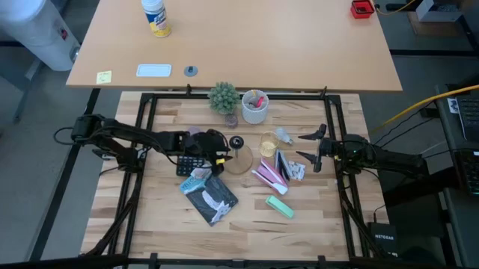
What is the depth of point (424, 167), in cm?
90.2
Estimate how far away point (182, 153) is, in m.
0.765
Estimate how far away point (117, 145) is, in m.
0.842
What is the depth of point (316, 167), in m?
0.859
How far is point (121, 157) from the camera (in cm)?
87.4
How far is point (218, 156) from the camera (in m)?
0.857
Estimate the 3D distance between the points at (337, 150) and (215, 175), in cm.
45.0
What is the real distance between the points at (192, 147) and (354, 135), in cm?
53.9
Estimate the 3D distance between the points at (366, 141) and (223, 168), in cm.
48.8
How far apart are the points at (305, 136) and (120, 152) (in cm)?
68.9
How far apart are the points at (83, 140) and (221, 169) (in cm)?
42.6
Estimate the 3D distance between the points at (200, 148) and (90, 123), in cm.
33.0
